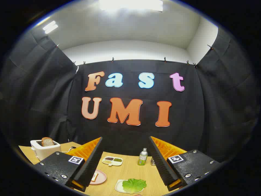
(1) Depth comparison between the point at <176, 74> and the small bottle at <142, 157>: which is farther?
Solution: The point at <176, 74>.
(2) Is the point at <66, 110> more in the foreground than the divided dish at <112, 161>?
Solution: No.
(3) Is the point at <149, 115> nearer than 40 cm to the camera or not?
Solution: No.
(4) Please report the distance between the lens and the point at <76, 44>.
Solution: About 194.8 cm.
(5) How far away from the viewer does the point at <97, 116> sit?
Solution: About 100.1 cm.
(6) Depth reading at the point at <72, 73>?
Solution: About 129.4 cm.
